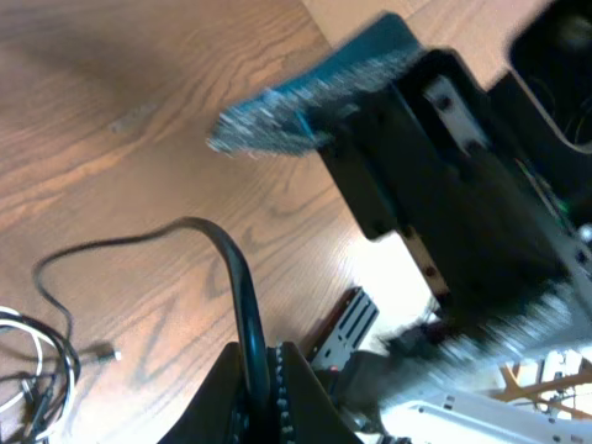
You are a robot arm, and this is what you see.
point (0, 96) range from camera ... 43.1 cm
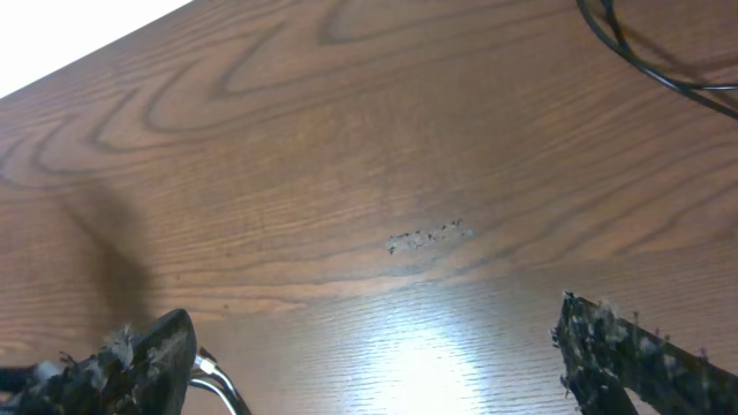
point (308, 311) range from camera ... 39.1 cm
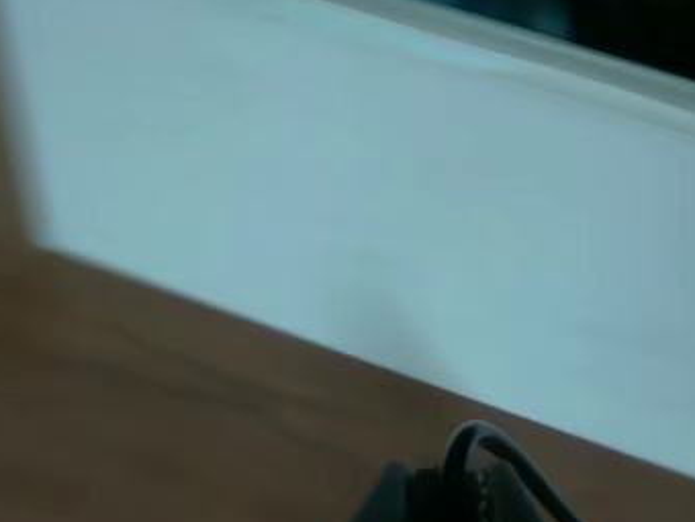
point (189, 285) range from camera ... 78.4 cm
